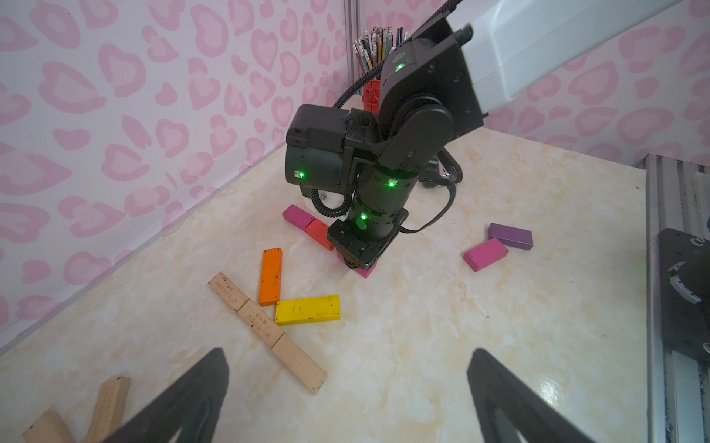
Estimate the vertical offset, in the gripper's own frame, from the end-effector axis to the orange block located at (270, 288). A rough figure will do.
down 17 centimetres

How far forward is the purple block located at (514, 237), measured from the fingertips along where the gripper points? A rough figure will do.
28 centimetres

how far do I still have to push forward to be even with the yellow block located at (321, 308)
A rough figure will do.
20 centimetres

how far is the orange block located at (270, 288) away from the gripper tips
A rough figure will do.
31 centimetres

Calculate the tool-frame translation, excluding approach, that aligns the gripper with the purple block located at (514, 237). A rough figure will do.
right 26 centimetres, then down 11 centimetres

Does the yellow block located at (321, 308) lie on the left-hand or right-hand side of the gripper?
left

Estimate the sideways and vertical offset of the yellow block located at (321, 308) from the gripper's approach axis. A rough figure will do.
left 4 centimetres, then down 17 centimetres

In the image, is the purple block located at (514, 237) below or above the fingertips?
above

